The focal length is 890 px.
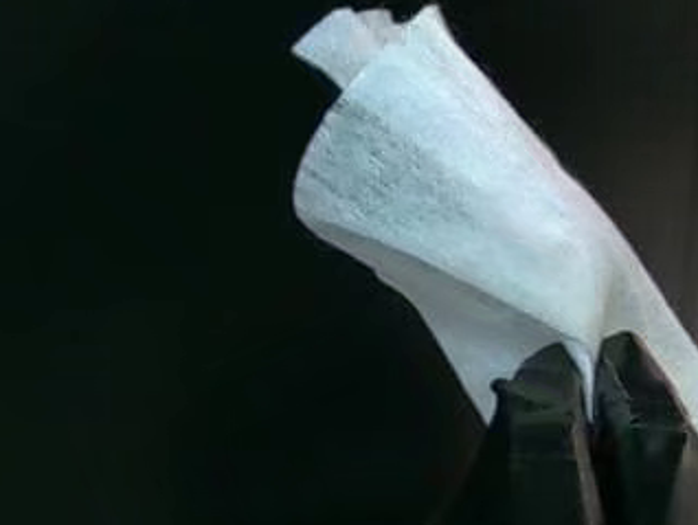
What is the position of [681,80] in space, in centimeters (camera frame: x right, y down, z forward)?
(27.4, -15.2, 70.9)

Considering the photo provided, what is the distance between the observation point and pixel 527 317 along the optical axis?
0.336ft

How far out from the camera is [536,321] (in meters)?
0.102

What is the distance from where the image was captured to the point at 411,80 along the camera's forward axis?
0.349ft

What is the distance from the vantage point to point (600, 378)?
92mm

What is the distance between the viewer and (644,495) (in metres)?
0.070

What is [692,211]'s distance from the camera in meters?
0.787

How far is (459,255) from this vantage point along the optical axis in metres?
0.106

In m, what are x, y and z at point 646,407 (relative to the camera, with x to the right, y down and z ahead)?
(0.028, 0.014, 0.081)

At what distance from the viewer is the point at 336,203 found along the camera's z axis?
0.360ft

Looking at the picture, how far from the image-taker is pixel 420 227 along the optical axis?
0.349ft
